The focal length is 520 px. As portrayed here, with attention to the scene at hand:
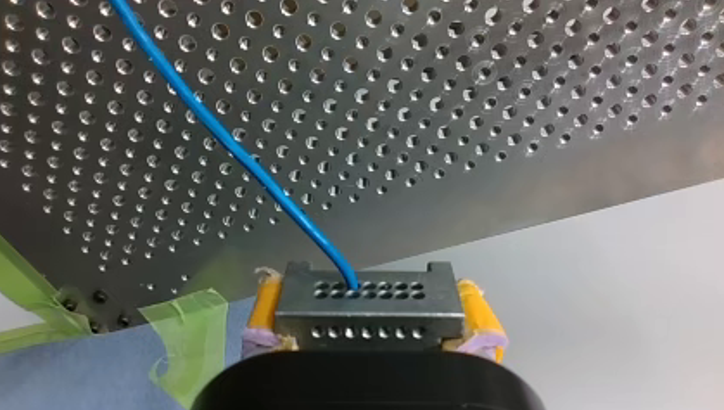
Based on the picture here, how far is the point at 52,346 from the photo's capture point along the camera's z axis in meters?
0.562

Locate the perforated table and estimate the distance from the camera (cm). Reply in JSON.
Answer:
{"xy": [515, 101], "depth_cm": 31.2}

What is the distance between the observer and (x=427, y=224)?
37.1cm

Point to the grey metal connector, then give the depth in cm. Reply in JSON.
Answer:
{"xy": [367, 315], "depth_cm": 11.4}

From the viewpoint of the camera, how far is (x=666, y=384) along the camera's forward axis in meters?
0.585

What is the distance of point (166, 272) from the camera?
1.303 feet

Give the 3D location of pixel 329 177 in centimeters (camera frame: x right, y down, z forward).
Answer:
(-2.2, -1.8, 34.4)

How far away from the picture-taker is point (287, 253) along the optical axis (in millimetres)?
387

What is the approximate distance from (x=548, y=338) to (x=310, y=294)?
420 mm

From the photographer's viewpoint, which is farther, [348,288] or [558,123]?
[558,123]

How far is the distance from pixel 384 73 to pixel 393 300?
0.677 ft

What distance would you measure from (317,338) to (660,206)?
333 millimetres

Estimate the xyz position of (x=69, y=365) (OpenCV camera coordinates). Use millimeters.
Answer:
(-319, 176, 567)

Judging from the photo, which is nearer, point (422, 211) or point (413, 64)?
point (413, 64)

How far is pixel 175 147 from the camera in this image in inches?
12.95

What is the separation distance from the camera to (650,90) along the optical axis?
0.309 metres

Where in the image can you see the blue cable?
(237,153)

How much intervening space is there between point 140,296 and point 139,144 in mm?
146

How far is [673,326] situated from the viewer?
472mm

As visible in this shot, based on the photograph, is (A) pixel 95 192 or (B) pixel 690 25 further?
(A) pixel 95 192
